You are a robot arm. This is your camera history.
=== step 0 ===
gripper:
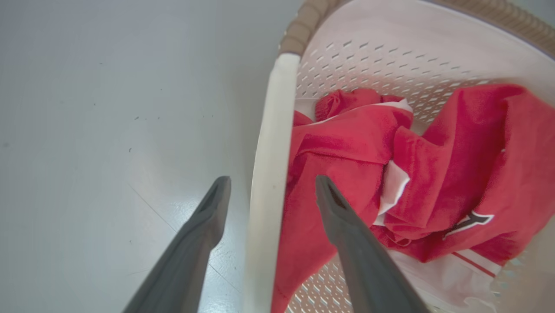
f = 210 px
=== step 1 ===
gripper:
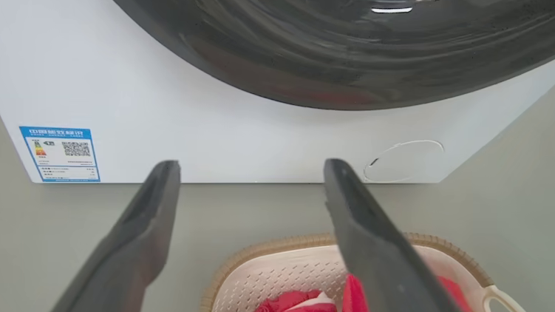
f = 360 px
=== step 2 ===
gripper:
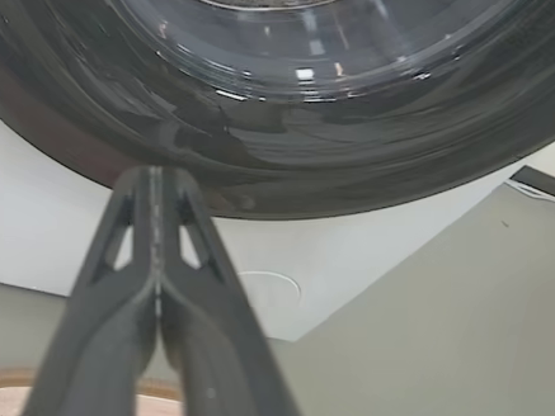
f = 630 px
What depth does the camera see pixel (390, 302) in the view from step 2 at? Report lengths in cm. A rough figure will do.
86 centimetres
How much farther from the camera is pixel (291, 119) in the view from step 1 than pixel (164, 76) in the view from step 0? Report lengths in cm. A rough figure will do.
16 centimetres
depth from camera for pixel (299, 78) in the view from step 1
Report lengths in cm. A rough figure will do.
29 centimetres
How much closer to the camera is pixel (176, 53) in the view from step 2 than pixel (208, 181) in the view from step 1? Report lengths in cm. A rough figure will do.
10 centimetres
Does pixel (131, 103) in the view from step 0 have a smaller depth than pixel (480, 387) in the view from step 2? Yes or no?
yes
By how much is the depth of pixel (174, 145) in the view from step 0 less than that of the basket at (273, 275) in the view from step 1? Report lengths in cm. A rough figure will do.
14 centimetres
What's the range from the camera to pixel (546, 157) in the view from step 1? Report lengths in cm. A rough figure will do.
71 centimetres
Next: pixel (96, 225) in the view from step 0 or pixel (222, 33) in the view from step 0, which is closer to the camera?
pixel (96, 225) in the view from step 0
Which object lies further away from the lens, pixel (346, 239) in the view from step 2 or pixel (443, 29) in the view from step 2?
pixel (346, 239) in the view from step 2
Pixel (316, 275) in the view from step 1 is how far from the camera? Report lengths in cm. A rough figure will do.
37 centimetres
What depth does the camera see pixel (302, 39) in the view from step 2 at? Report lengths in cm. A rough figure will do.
42 centimetres
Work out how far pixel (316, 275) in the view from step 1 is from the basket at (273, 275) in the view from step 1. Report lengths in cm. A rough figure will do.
5 centimetres
